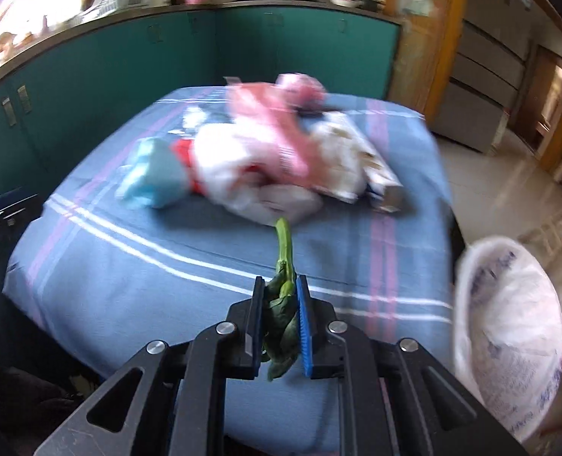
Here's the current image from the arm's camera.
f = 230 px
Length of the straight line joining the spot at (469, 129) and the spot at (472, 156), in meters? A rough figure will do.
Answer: 0.22
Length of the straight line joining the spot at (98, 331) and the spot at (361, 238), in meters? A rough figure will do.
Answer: 0.24
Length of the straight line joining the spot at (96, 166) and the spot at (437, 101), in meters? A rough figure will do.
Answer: 1.52
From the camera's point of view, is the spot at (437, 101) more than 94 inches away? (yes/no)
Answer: No
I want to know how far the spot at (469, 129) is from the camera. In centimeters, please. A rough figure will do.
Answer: 126
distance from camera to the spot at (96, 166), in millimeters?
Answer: 265
